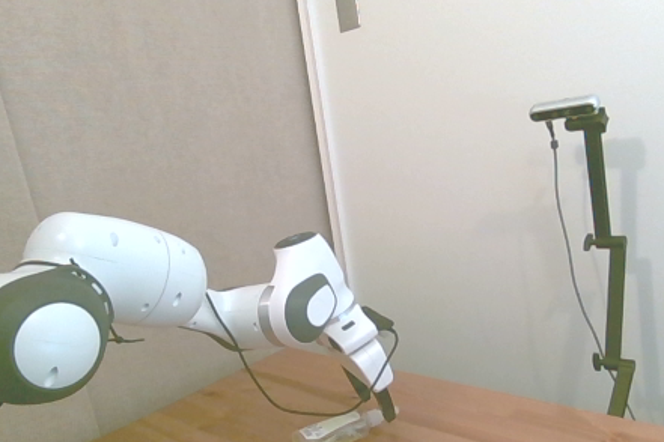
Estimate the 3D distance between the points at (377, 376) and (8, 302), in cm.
54.2
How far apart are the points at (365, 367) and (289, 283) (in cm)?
17.5
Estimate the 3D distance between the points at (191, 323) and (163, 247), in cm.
19.8
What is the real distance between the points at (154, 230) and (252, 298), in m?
0.229
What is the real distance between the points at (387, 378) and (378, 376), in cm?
1.6
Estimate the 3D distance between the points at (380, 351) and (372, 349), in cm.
1.2
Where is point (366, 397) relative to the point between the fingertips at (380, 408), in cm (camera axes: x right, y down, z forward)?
-2.4, -1.3, 3.0
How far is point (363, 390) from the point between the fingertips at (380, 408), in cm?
4.6
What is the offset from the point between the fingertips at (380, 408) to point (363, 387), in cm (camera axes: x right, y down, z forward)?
-2.9, -3.3, 2.2
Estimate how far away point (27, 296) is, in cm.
45.9
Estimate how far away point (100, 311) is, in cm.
50.9
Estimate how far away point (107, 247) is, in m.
0.564
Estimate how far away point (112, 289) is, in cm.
56.8
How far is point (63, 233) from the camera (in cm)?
54.7
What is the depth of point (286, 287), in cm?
81.8
